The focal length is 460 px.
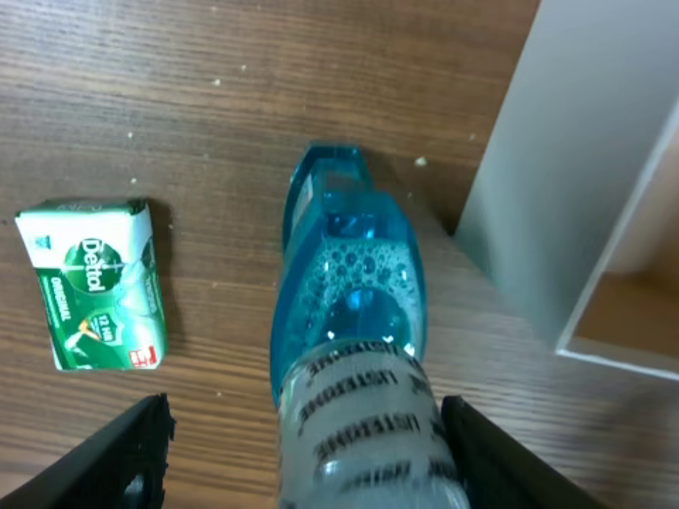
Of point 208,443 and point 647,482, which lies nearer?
point 208,443

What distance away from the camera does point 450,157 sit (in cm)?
22.7

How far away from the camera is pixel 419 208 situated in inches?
9.28

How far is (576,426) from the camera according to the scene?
11.72 inches

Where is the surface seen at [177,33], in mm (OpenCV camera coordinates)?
(-72, -98, 198)

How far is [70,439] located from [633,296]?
0.34m

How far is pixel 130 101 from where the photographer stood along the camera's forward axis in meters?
0.21

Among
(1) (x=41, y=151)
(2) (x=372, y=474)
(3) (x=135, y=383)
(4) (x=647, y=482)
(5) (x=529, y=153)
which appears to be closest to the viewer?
(2) (x=372, y=474)

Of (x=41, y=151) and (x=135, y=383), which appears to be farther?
(x=135, y=383)

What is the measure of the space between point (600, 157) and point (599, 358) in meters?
0.06

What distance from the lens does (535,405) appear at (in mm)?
289

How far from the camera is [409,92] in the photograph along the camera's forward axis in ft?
0.70

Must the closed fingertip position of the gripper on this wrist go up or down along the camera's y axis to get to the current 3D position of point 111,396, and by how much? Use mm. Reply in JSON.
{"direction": "down", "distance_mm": 53}

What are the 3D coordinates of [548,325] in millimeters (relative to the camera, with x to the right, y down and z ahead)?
(67, 23, 152)

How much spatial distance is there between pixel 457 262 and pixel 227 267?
123mm

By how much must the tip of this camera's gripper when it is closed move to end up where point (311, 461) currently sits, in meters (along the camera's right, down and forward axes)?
(0.003, 0.000, -0.020)

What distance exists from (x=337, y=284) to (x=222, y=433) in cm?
21.7

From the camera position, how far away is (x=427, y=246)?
0.24 m

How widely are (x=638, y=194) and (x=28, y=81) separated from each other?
0.24 m

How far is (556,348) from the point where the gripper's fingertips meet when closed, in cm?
9.1

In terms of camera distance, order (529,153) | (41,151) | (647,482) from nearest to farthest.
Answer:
(529,153) → (41,151) → (647,482)

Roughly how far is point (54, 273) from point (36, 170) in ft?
0.18

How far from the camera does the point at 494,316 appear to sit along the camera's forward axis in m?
0.26

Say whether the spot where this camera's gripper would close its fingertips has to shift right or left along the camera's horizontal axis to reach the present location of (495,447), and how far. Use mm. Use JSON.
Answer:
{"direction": "right", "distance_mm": 32}

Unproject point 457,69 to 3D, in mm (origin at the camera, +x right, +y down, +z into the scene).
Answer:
(53, -84, 212)

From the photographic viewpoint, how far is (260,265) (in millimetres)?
242

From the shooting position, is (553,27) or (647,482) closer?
(553,27)
